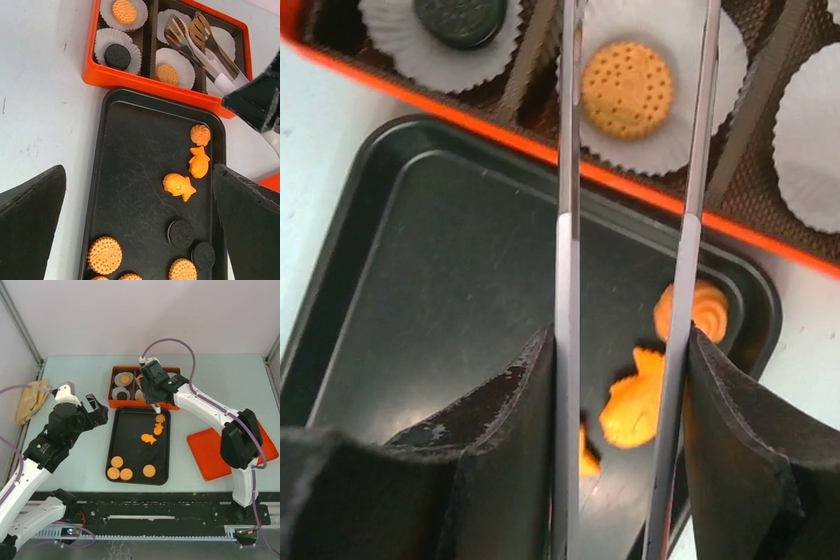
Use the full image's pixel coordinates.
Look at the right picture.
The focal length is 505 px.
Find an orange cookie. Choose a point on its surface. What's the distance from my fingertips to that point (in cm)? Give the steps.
Where the fingertips would meet: at (621, 337), depth ≈ 14.9 cm
Orange cookie: at (627, 88), depth ≈ 25.6 cm
Forward = object depth - fingertip depth = 25.6 - 14.9 = 10.7 cm
Right of the fingertips ≈ 0.1 cm
Down from the fingertips ≈ -11.4 cm
Distance = √(forward² + right² + down²) = √(10.7² + 0.1² + (-11.4)²) = 15.6 cm
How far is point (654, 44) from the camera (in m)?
0.258
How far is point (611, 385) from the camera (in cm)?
29.4
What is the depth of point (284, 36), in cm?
21.5
